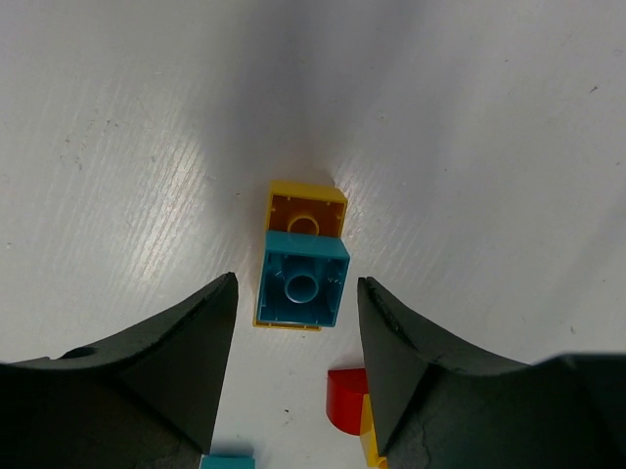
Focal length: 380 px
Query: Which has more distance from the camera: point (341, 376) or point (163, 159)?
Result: point (341, 376)
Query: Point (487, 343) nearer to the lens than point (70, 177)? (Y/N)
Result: N
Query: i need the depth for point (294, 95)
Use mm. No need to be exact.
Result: 155 millimeters.
